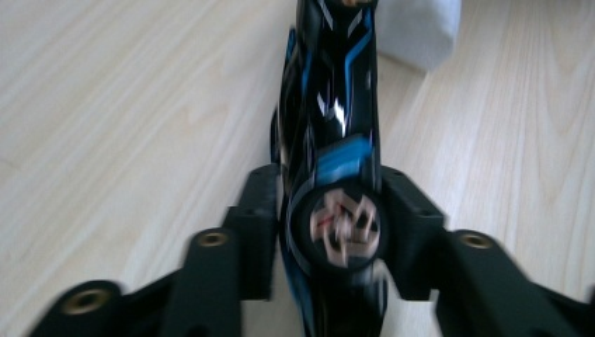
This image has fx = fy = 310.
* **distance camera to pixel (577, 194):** 140 mm
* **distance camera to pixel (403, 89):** 171 mm
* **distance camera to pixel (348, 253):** 70 mm
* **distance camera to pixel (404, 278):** 73 mm
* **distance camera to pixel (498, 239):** 134 mm
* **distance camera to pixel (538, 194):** 141 mm
